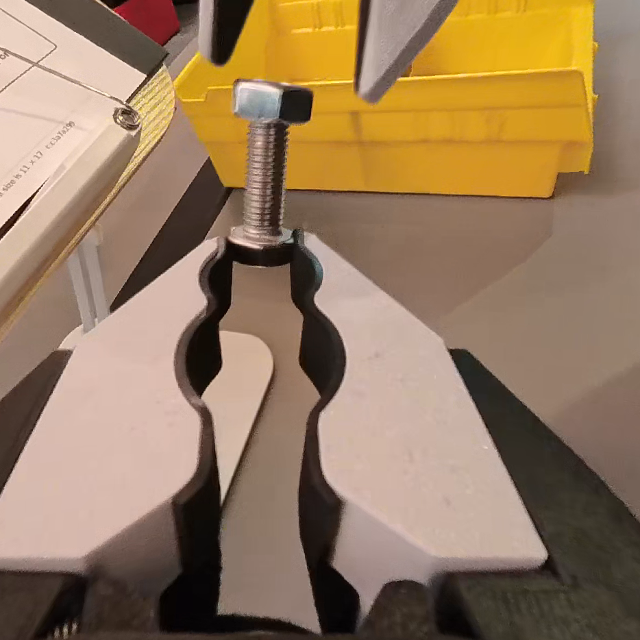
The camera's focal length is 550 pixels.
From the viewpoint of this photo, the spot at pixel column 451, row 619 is 6cm away.
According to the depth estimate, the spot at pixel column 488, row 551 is 7cm from the camera.
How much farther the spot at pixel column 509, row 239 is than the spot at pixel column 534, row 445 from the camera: 31cm.
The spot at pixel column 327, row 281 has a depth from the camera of 11cm.
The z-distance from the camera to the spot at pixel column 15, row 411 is 8cm.
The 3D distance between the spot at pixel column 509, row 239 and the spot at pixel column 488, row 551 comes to 35cm.
